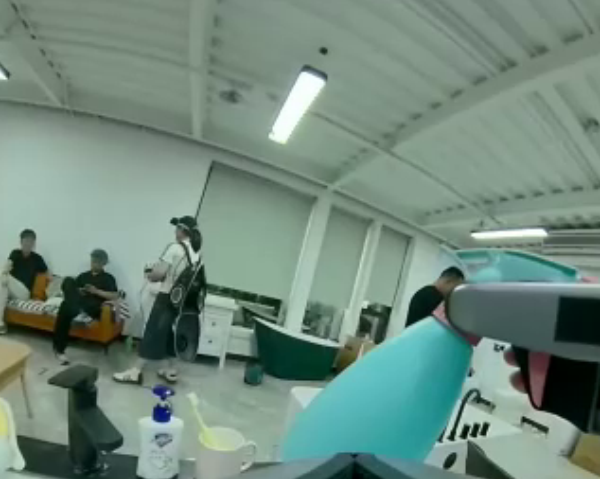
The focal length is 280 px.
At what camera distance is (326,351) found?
3254 mm

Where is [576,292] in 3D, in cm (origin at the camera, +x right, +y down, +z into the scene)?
(11.2, 1.5, 8.3)

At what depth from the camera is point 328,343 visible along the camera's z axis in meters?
3.29

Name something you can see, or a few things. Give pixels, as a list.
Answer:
- teal bottle (379,394)

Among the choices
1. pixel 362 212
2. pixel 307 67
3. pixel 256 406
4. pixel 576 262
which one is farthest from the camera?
pixel 362 212

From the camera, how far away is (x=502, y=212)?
3.10 meters

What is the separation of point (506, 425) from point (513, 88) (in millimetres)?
2192

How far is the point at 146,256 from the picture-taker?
138.53 inches

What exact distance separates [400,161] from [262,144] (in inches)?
74.11

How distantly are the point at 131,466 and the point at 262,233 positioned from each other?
3.82 meters

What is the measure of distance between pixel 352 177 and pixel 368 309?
2.11 m

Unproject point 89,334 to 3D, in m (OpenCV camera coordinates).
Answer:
(-2.195, 0.837, 2.559)

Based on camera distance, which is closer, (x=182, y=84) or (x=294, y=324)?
(x=182, y=84)

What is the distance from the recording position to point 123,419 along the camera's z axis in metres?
1.54

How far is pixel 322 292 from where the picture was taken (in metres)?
4.27

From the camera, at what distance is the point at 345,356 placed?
11.326 ft

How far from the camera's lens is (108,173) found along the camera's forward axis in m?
3.46

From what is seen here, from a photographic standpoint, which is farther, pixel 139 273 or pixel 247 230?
pixel 247 230
